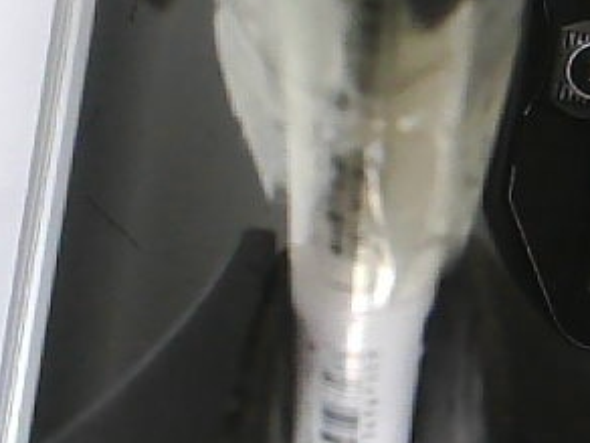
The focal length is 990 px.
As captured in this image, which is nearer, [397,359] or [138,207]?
[397,359]

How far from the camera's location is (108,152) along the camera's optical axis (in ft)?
3.54

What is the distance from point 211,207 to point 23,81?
70.5 cm

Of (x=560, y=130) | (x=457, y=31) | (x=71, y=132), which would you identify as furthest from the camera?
(x=560, y=130)

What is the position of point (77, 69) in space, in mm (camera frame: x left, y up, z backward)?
(84, 59, -387)

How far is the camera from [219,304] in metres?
0.11

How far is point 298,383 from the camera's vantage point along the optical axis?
0.378ft

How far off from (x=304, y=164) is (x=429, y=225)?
0.57 inches

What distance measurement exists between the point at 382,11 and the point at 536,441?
0.04 metres

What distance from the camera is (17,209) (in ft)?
1.27

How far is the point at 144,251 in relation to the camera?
1.09m

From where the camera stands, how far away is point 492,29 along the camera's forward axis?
81 millimetres

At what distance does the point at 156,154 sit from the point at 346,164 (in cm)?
99.8

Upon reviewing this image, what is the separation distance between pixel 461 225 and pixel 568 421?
27 mm

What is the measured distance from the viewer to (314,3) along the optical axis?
76 mm

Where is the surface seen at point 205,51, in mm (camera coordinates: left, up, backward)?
(96, 179, -1044)

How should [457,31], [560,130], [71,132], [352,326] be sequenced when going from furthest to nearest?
[560,130] > [71,132] > [352,326] > [457,31]

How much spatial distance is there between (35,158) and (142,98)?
27.03 inches

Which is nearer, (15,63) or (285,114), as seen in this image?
(285,114)

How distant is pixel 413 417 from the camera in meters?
0.12

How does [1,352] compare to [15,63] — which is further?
[1,352]

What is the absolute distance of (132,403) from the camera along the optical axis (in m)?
0.09

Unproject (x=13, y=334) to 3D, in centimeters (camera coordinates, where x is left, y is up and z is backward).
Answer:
(10.7, -4.2, -40.1)
